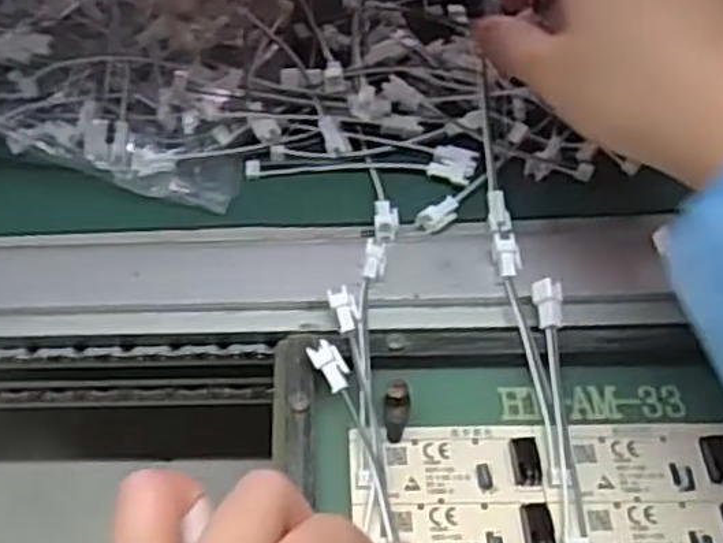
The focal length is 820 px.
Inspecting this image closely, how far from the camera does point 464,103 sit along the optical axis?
1.261ft

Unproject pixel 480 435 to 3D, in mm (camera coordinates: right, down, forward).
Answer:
(42, 59, 294)

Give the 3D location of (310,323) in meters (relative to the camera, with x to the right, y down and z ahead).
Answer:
(-0.020, 0.020, 0.316)

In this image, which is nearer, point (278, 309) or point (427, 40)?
point (278, 309)

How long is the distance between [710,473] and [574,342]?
6.3cm

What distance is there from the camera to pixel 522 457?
28.8 centimetres

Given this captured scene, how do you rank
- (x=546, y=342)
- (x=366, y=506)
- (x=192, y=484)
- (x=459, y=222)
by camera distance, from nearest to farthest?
(x=192, y=484), (x=366, y=506), (x=546, y=342), (x=459, y=222)

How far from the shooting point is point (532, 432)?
0.293m

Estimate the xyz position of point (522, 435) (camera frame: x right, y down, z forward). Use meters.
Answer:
(0.056, 0.058, 0.293)

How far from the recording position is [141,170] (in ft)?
1.130

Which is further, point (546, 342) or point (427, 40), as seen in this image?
point (427, 40)

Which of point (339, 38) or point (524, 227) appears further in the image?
point (339, 38)

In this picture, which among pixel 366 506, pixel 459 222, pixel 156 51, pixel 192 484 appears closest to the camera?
pixel 192 484

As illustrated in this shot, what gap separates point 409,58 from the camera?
405mm

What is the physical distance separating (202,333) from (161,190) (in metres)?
0.069

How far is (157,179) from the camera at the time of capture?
0.347m

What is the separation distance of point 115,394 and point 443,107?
19.5 centimetres

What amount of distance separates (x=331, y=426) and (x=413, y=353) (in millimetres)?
40

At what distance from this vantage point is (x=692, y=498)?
0.282 meters

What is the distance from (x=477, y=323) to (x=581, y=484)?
0.238 feet

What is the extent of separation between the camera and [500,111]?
0.374 m

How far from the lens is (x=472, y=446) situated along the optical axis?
29.2 centimetres

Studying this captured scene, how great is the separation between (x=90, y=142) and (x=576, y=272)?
218mm
